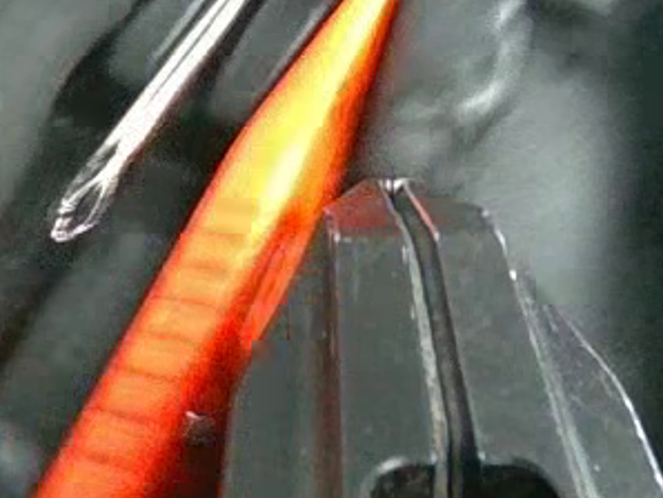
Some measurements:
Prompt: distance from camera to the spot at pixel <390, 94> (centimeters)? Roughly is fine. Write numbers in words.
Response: thirteen centimetres

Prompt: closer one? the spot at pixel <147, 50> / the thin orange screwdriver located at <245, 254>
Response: the thin orange screwdriver located at <245, 254>

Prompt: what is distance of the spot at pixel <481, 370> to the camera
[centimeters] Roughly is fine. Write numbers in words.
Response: six centimetres

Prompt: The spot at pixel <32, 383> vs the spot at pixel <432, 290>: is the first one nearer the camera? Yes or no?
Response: no

